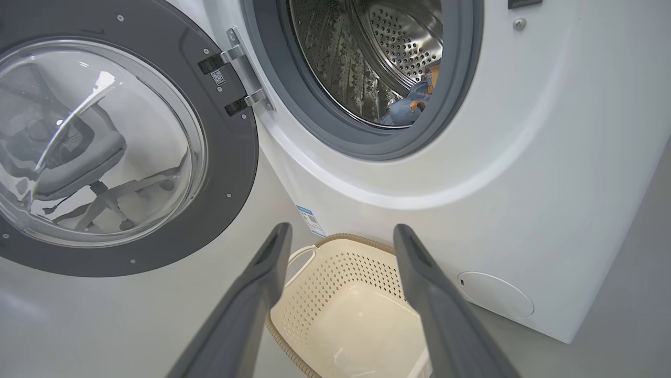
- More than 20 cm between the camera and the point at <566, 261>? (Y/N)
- Y
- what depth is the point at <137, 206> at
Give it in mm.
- Estimated at 414 mm.
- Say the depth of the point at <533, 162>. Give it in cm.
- It's about 21.7 cm away.
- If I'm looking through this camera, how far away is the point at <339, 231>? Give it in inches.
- About 23.1 in from the camera.
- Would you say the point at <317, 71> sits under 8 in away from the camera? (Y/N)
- N
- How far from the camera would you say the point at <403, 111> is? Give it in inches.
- Close to 15.3 in.
